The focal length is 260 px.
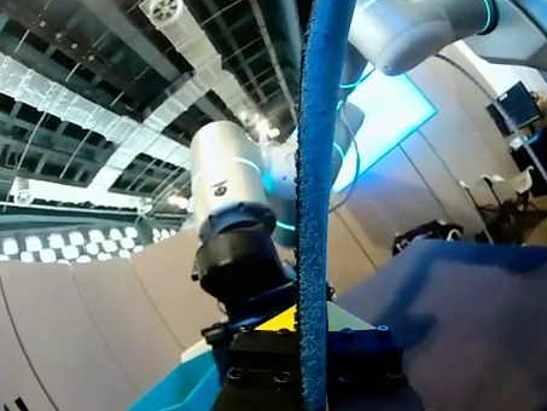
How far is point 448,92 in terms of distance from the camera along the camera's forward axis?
1.78 meters

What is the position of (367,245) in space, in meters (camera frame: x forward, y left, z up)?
(2.064, -0.798, -0.350)

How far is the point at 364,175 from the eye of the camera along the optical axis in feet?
6.70

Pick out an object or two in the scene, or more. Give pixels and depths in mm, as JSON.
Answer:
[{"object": "insole", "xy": [321, 151], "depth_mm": 53}]

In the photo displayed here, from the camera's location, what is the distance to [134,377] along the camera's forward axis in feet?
4.80

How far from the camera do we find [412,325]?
391 mm

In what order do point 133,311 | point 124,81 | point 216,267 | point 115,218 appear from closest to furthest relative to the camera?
1. point 216,267
2. point 133,311
3. point 124,81
4. point 115,218

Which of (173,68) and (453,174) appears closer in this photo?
(453,174)

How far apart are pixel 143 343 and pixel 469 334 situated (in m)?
2.33

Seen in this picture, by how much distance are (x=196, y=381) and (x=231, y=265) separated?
2.496 feet

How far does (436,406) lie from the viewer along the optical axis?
0.18 m

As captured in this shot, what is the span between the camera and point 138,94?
4079 mm

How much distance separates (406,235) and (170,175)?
6.20 m

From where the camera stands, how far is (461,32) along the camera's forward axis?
25.5 centimetres

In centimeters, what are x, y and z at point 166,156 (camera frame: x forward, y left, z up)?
(529.0, 242.5, 106.5)

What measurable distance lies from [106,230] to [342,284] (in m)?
6.00

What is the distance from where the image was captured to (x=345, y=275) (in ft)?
7.02

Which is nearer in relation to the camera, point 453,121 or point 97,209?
point 453,121
